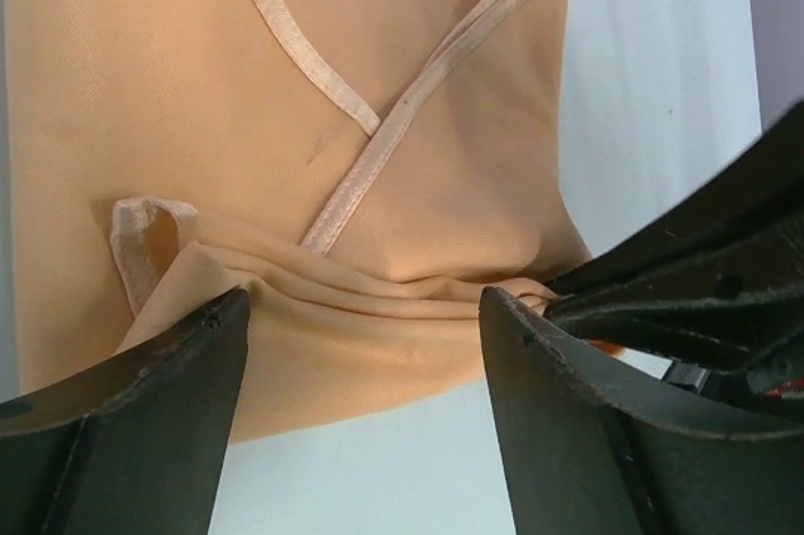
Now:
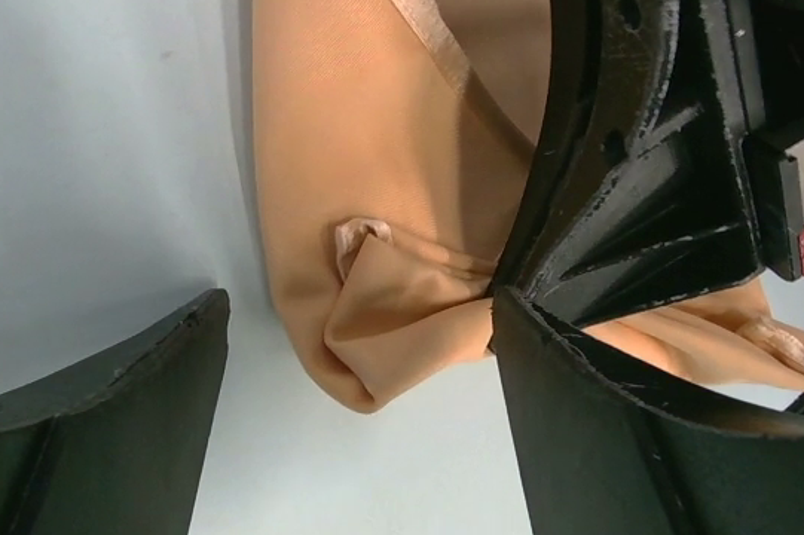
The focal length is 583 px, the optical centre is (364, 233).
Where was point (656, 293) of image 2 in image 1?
moved
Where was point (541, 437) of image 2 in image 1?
on the gripper
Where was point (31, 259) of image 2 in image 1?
out of view
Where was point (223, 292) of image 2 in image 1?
moved
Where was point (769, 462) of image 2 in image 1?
on the gripper
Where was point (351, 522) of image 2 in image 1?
out of view
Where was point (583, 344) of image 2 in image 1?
on the gripper
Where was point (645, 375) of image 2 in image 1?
on the gripper
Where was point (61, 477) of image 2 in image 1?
on the gripper
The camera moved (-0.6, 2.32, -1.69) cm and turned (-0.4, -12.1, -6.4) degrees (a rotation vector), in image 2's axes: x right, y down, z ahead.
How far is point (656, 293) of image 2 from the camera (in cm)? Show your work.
Same point in image 1: it moved, so can't triangulate
Depth by eye ≈ 17.9 cm
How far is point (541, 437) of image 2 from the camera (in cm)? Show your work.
Same point in image 1: it moves with the camera, so can't triangulate
Depth by eye ≈ 11.0 cm
